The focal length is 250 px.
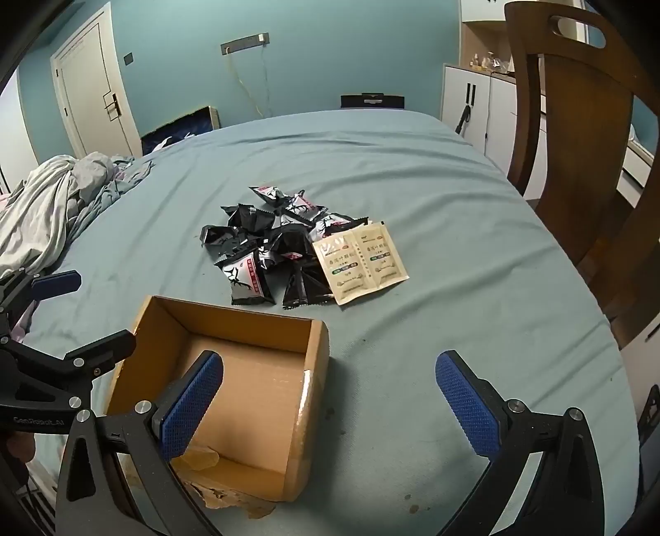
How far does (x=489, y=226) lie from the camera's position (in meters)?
0.345

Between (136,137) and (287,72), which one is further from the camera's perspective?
(136,137)

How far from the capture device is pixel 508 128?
833 millimetres

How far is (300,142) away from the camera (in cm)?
59.2

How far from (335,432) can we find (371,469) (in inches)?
1.86

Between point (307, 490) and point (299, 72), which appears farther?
point (299, 72)

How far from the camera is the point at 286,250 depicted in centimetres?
29.3

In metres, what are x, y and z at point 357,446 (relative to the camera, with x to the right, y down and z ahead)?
(0.024, 0.144, 0.185)

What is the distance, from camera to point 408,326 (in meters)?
0.254

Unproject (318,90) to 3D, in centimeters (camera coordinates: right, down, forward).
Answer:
(-7.7, -127.0, 136.3)

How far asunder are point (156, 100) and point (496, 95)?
226.1 centimetres

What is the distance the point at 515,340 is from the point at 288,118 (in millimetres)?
911

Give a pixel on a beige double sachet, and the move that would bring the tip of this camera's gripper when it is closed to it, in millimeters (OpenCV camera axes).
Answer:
[361,262], offset (34, -55, 157)

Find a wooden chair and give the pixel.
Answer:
(586, 136)

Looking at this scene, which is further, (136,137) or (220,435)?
(136,137)

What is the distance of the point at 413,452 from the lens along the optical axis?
0.569 ft

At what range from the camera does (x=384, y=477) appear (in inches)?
6.43

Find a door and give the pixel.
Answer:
(91, 91)

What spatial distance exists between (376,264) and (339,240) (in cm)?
5.0

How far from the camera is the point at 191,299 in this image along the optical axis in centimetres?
29.9
